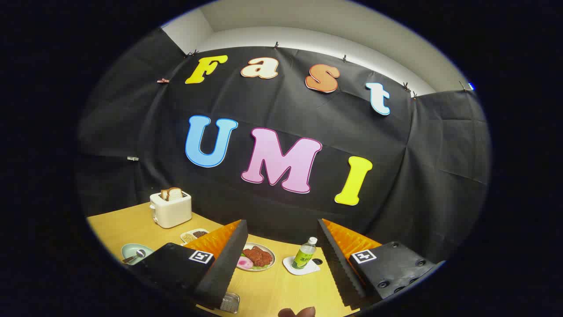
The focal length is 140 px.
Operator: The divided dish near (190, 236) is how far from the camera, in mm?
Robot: 474
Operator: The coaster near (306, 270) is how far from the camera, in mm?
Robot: 410
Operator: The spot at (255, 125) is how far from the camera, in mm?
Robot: 738
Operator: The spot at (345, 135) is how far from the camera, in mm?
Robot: 745
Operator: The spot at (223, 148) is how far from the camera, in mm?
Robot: 740
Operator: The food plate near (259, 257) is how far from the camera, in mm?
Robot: 447
